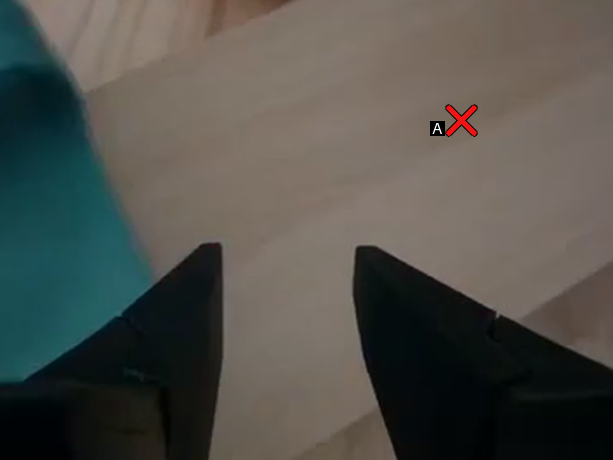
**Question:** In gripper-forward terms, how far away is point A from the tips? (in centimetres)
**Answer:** 16.4

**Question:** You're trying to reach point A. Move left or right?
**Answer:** right

